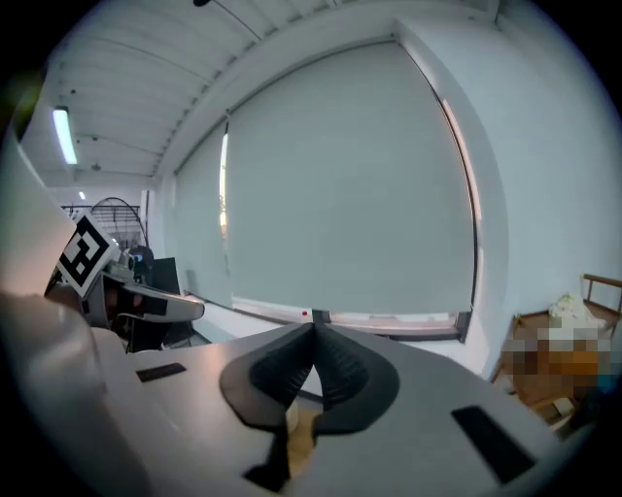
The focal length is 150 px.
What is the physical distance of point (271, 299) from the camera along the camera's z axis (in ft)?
3.92

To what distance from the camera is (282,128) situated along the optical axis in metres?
1.02

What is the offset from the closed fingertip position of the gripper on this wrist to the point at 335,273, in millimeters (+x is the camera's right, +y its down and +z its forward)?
(161, 111, 831)

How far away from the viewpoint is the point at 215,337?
1.35 m

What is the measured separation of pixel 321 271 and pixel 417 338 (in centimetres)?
83.4

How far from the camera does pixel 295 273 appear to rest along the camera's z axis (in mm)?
1069

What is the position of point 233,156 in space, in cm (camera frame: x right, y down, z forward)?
(-82.4, -96.4, 129.7)

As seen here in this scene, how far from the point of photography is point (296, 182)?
39.59 inches

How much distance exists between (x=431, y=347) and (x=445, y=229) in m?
0.76

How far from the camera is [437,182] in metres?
0.63

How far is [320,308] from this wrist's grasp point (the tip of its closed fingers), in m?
0.98

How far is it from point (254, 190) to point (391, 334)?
1573 mm

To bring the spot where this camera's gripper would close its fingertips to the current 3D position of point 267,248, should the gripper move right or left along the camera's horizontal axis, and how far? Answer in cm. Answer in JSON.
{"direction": "left", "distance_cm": 35.3}

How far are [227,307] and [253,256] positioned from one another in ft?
2.72

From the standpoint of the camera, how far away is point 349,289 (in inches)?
35.69

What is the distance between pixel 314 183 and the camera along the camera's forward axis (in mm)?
951

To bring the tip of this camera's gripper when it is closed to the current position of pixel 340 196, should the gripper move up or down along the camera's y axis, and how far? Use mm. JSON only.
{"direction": "up", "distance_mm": 376}

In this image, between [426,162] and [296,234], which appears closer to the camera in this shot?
[426,162]

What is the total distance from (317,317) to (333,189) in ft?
3.09

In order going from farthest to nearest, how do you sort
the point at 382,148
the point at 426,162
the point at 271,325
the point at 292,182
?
the point at 271,325 > the point at 292,182 > the point at 382,148 > the point at 426,162

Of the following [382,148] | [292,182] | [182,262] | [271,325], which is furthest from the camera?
[182,262]

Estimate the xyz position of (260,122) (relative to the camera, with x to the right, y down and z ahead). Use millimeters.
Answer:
(-490, -1204, 1116)

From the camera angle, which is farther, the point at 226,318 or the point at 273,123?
the point at 226,318

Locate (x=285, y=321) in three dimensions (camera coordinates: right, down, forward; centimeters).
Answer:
(-25.5, 70.5, 130.4)

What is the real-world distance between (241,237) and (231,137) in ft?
3.87

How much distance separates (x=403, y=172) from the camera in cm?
70.8
